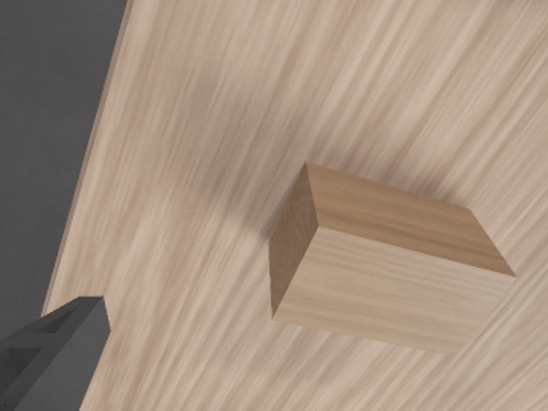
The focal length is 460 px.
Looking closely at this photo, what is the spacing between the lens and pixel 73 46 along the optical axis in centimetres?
85.2

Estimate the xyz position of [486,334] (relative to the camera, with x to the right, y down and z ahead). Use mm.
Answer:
(103, 62, 222)

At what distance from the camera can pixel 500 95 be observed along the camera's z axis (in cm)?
15.0

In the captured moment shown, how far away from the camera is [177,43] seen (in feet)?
0.450

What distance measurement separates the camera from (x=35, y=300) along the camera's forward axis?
47.87 inches

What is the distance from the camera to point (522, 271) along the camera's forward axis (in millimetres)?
199

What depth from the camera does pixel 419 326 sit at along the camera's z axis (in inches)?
6.23

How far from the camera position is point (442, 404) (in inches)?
9.99

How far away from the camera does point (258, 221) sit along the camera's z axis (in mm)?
177
